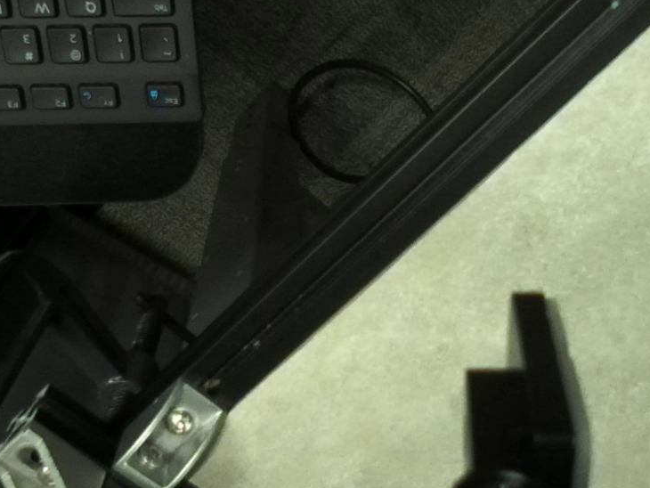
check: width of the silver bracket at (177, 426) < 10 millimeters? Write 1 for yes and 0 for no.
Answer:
0
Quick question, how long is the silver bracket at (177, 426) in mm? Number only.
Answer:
37
